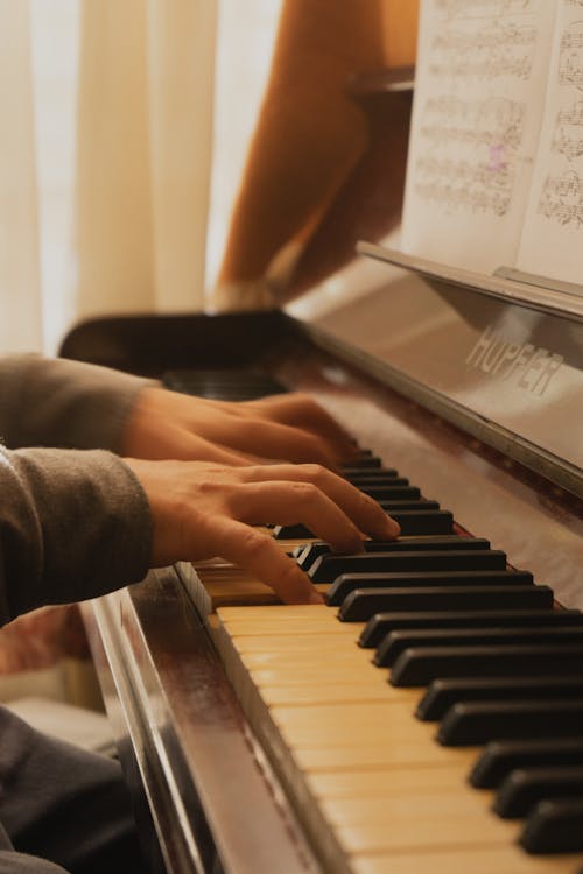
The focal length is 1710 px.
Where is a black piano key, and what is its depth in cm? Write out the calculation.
Position in the image: (443, 601)
Opposite edges: (341, 606), (550, 597)
Span in pixels = √((550 - 341)² + (606 - 597)²) = 209 px
True span ≈ 9.0 cm
Distance from the camera = focal length · true span / span in pixels = 1710 · 9.0 / 209 = 73.6 cm
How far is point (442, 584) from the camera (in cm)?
75.1
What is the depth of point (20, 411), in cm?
98.9
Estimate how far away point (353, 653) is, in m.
0.70
